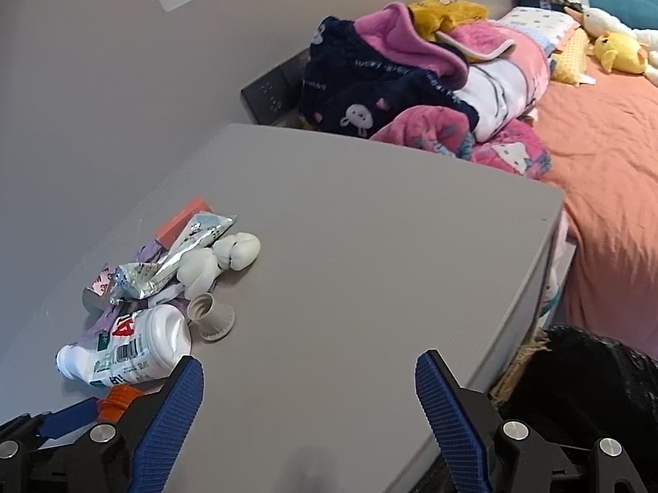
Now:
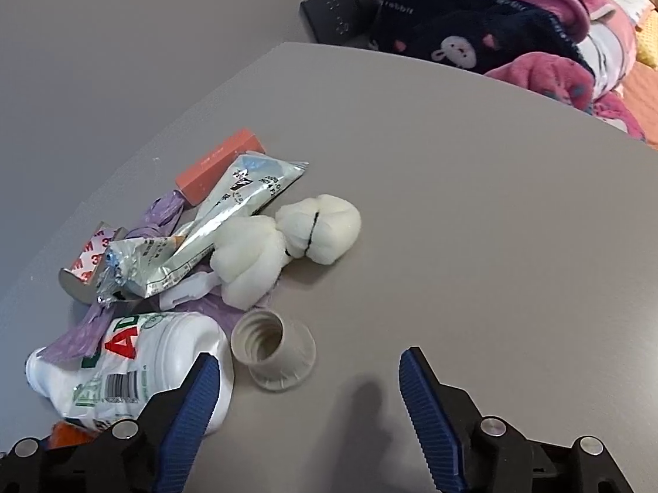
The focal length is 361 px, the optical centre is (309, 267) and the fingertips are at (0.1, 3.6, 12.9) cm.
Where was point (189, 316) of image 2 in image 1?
[164, 305]
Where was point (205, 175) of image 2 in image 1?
[173, 229]
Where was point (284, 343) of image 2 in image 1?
[213, 309]
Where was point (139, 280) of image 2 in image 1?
[136, 287]
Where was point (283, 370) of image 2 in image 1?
[216, 327]
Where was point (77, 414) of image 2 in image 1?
[98, 377]
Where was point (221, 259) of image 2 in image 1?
[182, 272]
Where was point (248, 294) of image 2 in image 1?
[197, 291]
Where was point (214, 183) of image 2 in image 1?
[179, 233]
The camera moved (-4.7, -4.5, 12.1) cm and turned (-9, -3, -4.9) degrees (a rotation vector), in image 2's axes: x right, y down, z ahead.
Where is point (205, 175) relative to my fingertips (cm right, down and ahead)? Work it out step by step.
Match in image 1: (173, 229)
Lens distortion: small
Corrected for the turn = (173, 229) rotated by (9, 3, 4.9) degrees = (196, 161)
Disparity in y = 161 - 175 = -14 px
Pixels from centre = 161 - 267 = -106 px
Depth = (focal length * move down - pixels from centre * move ahead) / disparity = (361 * (-4.5) - (-106) * 12.1) / (-14) = (-1624.5 - (-1282.6)) / (-14) = -341.9 / (-14) = 24.4 cm
Right of the camera ~ -7.4 cm
Down from the camera ~ -6.5 cm
Offset = (right, down, depth) - fingertips = (-7.4, -6.5, 24.4) - (0.1, 3.6, 12.9) = (-7.5, -10.1, 11.5) cm
If I closed now, would that point be between the fingertips? no
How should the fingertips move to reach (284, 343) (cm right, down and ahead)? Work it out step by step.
Match in image 1: (213, 309)
Lens distortion: small
Corrected for the turn = (213, 309) rotated by (9, 3, 4.9) degrees = (233, 245)
Disparity in y = 245 - 343 = -98 px
Pixels from centre = 245 - 267 = -22 px
Depth = (focal length * move down - pixels from centre * move ahead) / disparity = (361 * (-4.5) - (-22) * 12.1) / (-98) = (-1624.5 - (-266.2)) / (-98) = -1358.3 / (-98) = 13.9 cm
Right of the camera = (x - centre x) * depth / focal length = (284 - 309) * 13.9 / 361 = -1.0 cm
Down from the camera = (y - centre y) * depth / focal length = (343 - 267) * 13.9 / 361 = 2.9 cm
Offset = (right, down, depth) - fingertips = (-1.0, 2.9, 13.9) - (0.1, 3.6, 12.9) = (-1.1, -0.7, 1.0) cm
If I closed now, would that point be between the fingertips? maybe
